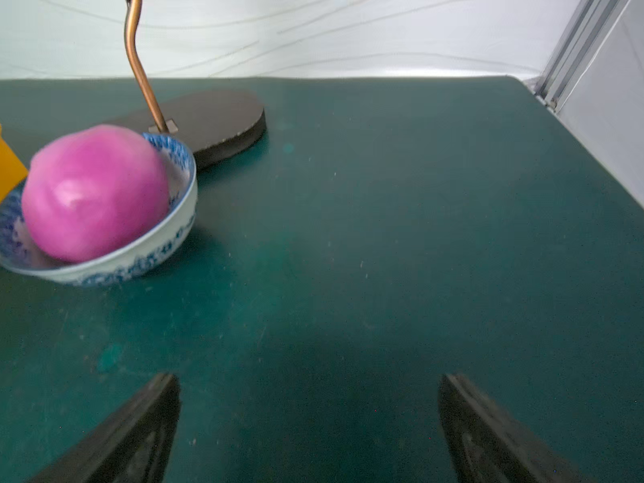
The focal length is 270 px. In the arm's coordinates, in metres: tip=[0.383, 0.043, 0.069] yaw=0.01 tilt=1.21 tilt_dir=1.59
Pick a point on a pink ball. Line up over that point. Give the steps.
Pink ball: at (92, 191)
Where the gripper would land: (305, 426)
Gap right in the image ≈ -0.118 m
Gap up in the image ≈ 0.092 m
Image right, in the arm's axes = (cos(yaw), sin(yaw)) = (cos(0.01), sin(0.01)) = (1.000, 0.010)
Image up, in the arm's axes = (-sin(yaw), cos(yaw)) = (-0.010, 1.000)
Move = gap right × image right + gap up × image up = -0.118 × (1.000, 0.010) + 0.092 × (-0.010, 1.000) = (-0.119, 0.091) m
Target = tip + move = (0.383, 0.043) + (-0.119, 0.091) = (0.264, 0.134) m
Distance to move = √((-0.119)² + 0.091²) = 0.150 m
Lined up before the move (within 0.02 m)? 0.150 ≥ 0.02, so no
